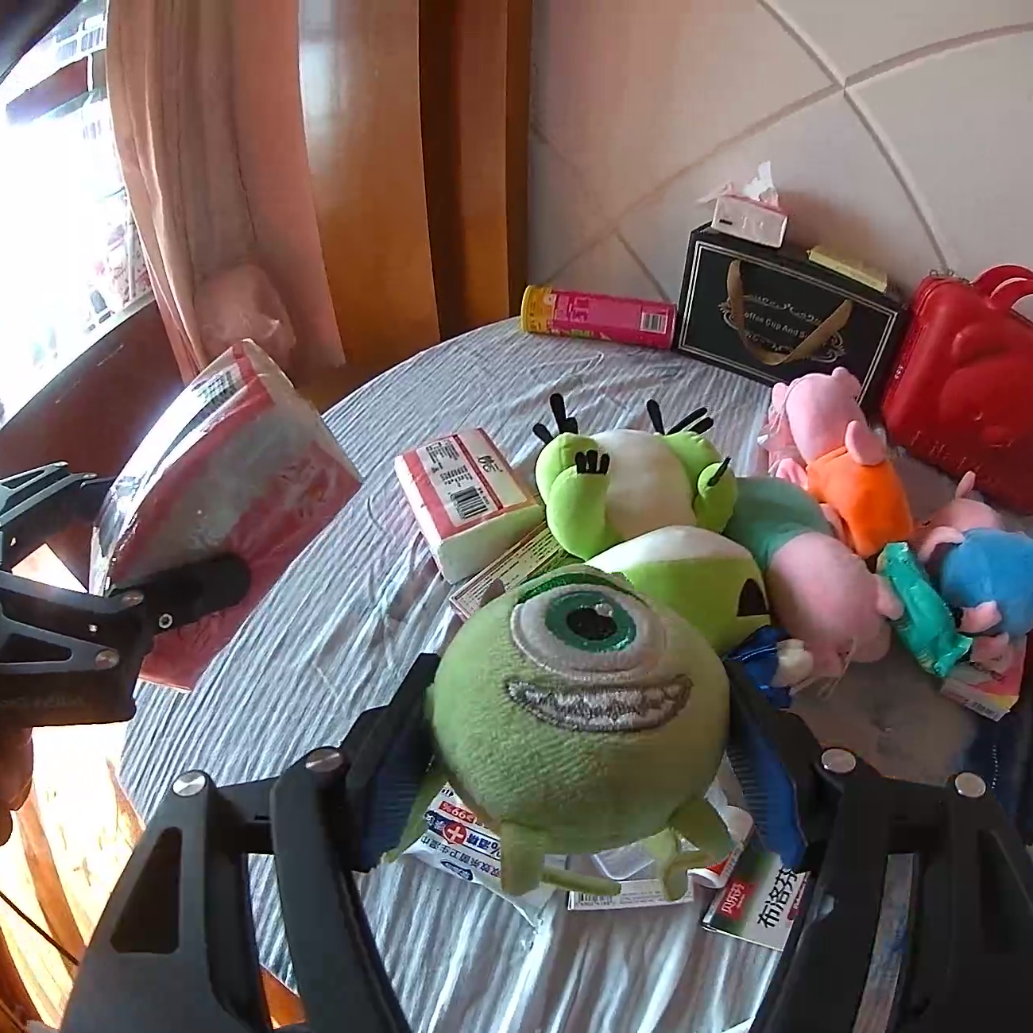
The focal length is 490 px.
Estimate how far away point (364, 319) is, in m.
0.832
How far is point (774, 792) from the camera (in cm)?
7.4
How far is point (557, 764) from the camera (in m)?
0.078
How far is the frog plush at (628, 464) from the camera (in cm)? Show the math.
Physical size ≈ 13.7 cm
Edges: (537, 483), (714, 447)
Apparent size = sqrt((714 - 537)^2 + (483 - 447)^2) = 181 px
Distance from the camera = focal length * physical size / apparent size = 490 * 13.7 / 181 = 37.1 cm
